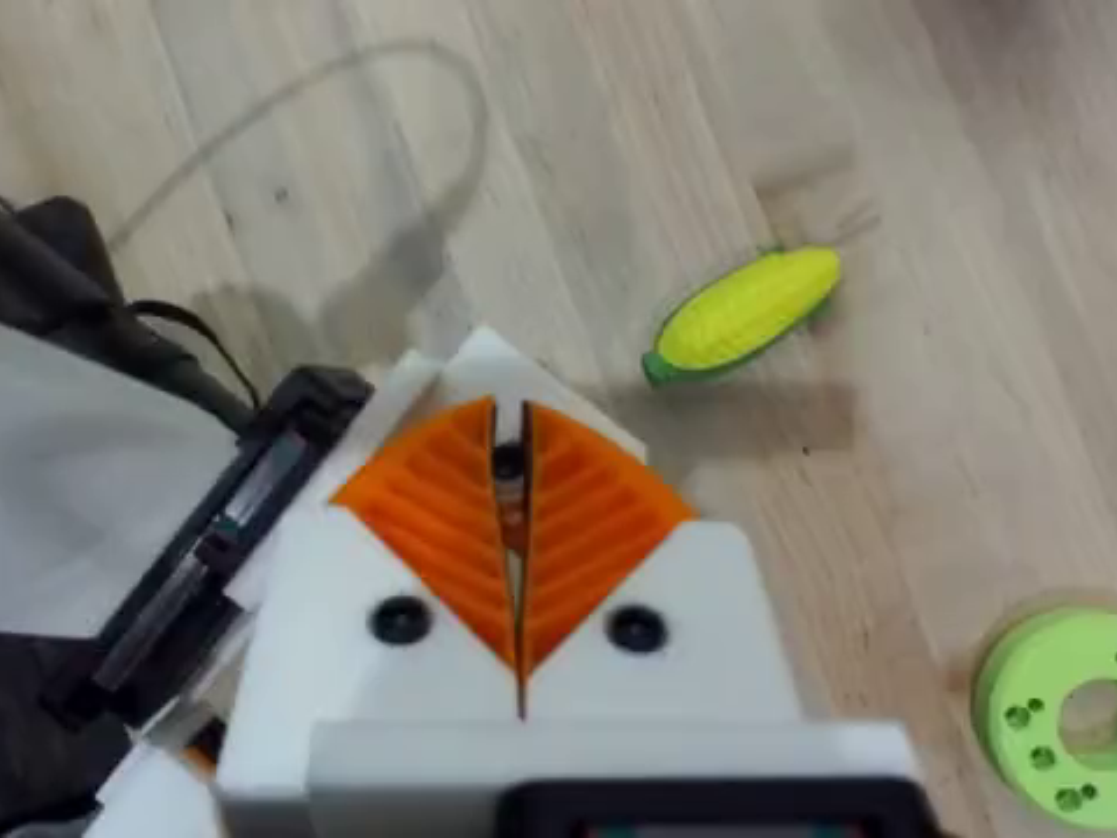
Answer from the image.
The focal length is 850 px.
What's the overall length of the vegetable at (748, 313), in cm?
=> Probably 9 cm.
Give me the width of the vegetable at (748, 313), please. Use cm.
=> I'd say 3 cm.
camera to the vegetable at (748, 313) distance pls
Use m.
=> Looks like 0.35 m.
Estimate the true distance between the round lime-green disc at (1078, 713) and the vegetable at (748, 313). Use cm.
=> Straight line: 23 cm.
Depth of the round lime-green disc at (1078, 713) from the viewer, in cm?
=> It's 37 cm away.
